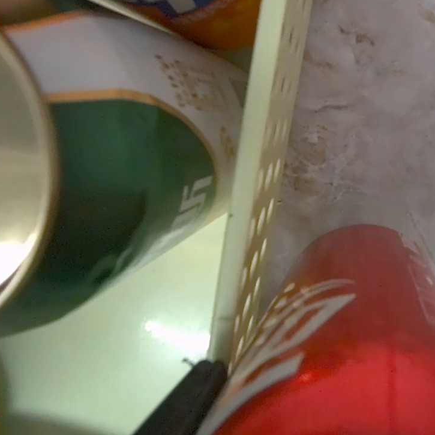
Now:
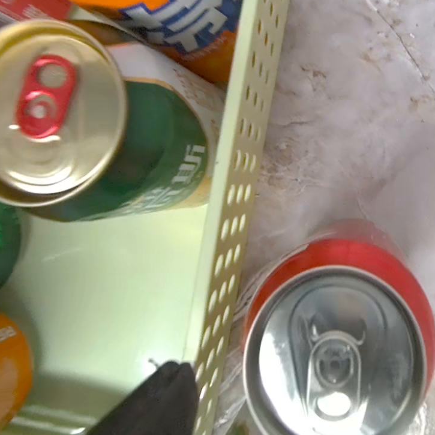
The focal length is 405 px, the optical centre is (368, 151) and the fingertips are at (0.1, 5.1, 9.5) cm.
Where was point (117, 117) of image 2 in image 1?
[38, 172]
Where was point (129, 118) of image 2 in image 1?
[63, 172]
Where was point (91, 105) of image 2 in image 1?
out of view
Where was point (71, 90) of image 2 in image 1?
out of view
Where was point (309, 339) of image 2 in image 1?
out of view
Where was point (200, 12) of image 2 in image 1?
out of view
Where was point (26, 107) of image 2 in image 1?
out of view
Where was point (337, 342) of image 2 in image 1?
out of view
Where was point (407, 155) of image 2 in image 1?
out of view
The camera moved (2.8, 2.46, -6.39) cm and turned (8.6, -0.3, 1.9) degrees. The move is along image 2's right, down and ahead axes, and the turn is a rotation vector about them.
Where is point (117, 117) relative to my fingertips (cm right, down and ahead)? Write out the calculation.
In image 1: (38, 172)
Lens distortion: small
Without the rotation = (38, 172) rotated by (-8.6, 0.3, -1.9) degrees = (36, 245)
Shift in y = 245 - 117 = 128 px
Pixels from centre = 245 - 151 = 94 px
Depth = (focal length * move down - pixels from centre * move ahead) / shift = (405 * 2.46 - 94 * (-6.39)) / 128 = (996.3 - (-600.66)) / 128 = 1596.96 / 128 = 12.5 cm
Right of the camera = (x - centre x) * depth / focal length = (117 - 368) * 12.5 / 405 = -7.7 cm
Down from the camera = (y - centre y) * depth / focal length = (117 - 151) * 12.5 / 405 = -1.0 cm
From the fingertips = (right, down, depth) - fingertips = (-7.7, -1.0, 12.5) - (0.1, 5.1, 9.5) = (-7.8, -6.1, 3.0) cm
Would closing now pinch that exact spot? no
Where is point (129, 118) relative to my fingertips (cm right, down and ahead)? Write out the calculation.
In image 1: (63, 172)
Lens distortion: small
Without the rotation = (63, 172) rotated by (-8.6, 0.3, -1.9) degrees = (62, 244)
Shift in y = 244 - 118 = 126 px
Pixels from centre = 244 - 151 = 93 px
Depth = (focal length * move down - pixels from centre * move ahead) / shift = (405 * 2.46 - 93 * (-6.39)) / 126 = (996.3 - (-594.27)) / 126 = 1590.57 / 126 = 12.6 cm
Right of the camera = (x - centre x) * depth / focal length = (129 - 368) * 12.6 / 405 = -7.4 cm
Down from the camera = (y - centre y) * depth / focal length = (118 - 151) * 12.6 / 405 = -1.0 cm
From the fingertips = (right, down, depth) - fingertips = (-7.4, -1.0, 12.6) - (0.1, 5.1, 9.5) = (-7.5, -6.1, 3.1) cm
Would closing now pinch that exact spot? no
